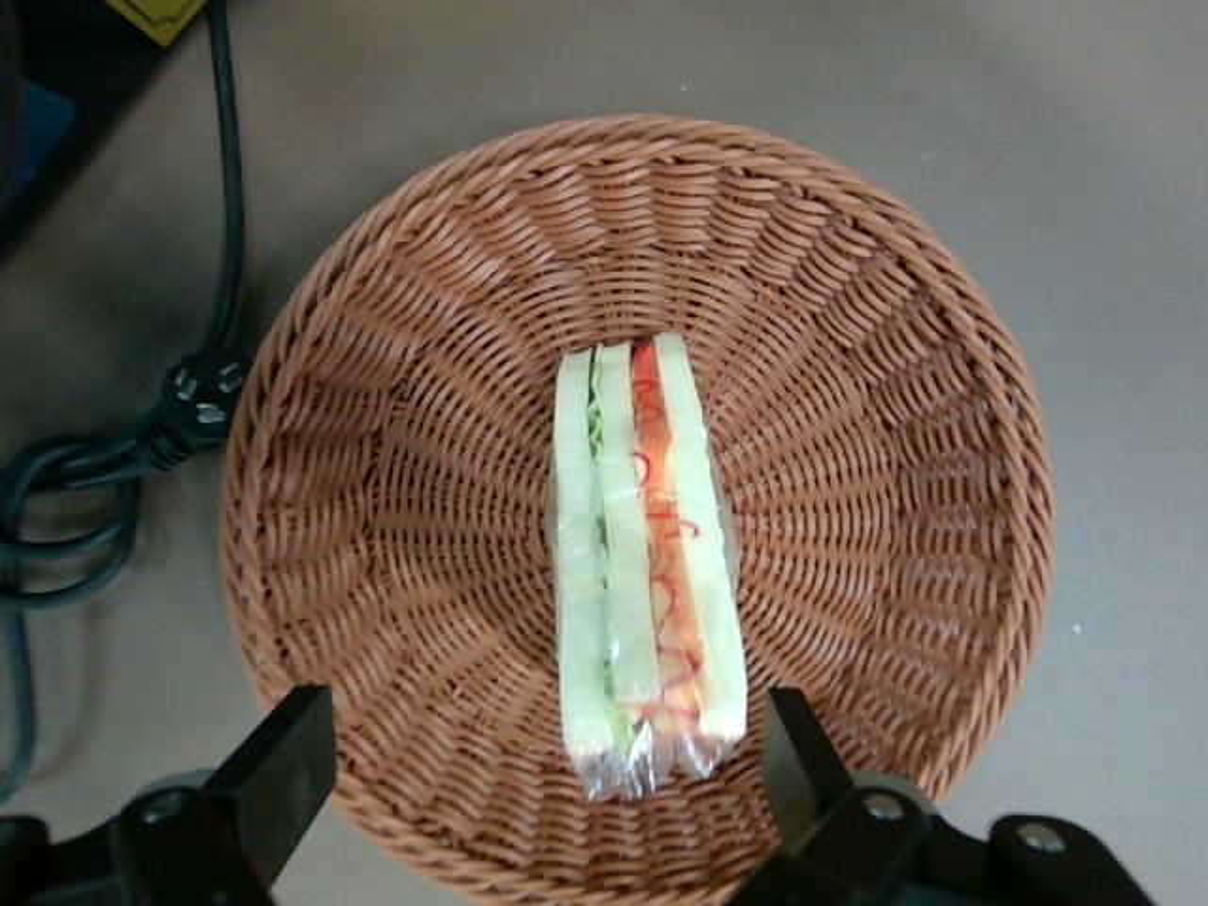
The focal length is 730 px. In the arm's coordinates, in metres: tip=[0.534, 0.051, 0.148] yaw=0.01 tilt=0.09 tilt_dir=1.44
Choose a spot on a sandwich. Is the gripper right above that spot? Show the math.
Sandwich: at (638, 567)
Spot straight below the gripper: (561, 647)
Gap right in the picture ≈ 0.022 m
Gap up in the picture ≈ 0.019 m
Picture right, in the arm's axes = (cos(yaw), sin(yaw)) = (cos(0.01), sin(0.01)) = (1.000, 0.010)
Picture up, in the arm's axes = (-sin(yaw), cos(yaw)) = (-0.010, 1.000)
Move = gap right * picture right + gap up * picture up = 0.022 * (1.000, 0.010) + 0.019 * (-0.010, 1.000) = (0.022, 0.019) m
New position = tip + move = (0.534, 0.051) + (0.022, 0.019) = (0.556, 0.070) m
Distance to move = sqrt(0.022^2 + 0.019^2) = 0.029 m
Lined up (within 0.02 m)? 0.029 >= 0.02, so no
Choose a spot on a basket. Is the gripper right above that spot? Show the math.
Basket: at (378, 567)
Spot straight below the gripper: (561, 647)
Gap right in the picture ≈ -0.080 m
Gap up in the picture ≈ 0.001 m
Picture right, in the arm's axes = (cos(yaw), sin(yaw)) = (cos(0.01), sin(0.01)) = (1.000, 0.010)
Picture up, in the arm's axes = (-sin(yaw), cos(yaw)) = (-0.010, 1.000)
Move = gap right * picture right + gap up * picture up = -0.080 * (1.000, 0.010) + 0.001 * (-0.010, 1.000) = (-0.080, 0.000) m
New position = tip + move = (0.534, 0.051) + (-0.080, 0.000) = (0.454, 0.051) m
Distance to move = sqrt((-0.080)^2 + 0.000^2) = 0.080 m
Lined up (within 0.02 m)? 0.080 >= 0.02, so no
